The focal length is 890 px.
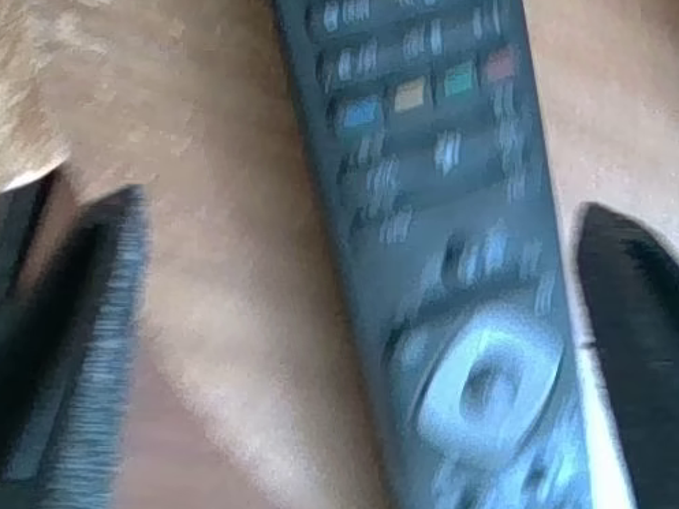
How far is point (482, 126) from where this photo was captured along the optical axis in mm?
174

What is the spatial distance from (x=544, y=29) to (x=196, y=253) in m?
0.09

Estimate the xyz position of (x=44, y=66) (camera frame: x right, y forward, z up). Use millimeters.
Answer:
(-57, 168, 36)

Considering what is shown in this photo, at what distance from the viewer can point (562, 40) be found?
7.78 inches

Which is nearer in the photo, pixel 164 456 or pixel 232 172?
pixel 232 172

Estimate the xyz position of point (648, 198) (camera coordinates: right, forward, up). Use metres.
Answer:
(0.073, 0.217, 0.013)

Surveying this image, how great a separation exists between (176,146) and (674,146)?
0.12 metres

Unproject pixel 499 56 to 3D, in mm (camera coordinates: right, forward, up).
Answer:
(30, 173, 38)

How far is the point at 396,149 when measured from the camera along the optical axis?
0.560ft

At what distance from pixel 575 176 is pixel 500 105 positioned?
0.04m

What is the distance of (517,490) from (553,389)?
2.4 cm

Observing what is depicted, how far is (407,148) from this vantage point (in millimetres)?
171

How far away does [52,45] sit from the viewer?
16.7 cm

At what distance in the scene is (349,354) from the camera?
205mm

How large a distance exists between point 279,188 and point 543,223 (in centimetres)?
5.5

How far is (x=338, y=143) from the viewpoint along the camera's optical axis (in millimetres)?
169

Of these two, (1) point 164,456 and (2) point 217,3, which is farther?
(1) point 164,456

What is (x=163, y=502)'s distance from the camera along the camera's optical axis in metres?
0.28

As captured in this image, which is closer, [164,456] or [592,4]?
[592,4]

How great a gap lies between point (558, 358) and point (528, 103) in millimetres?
56

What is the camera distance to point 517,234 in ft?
0.60
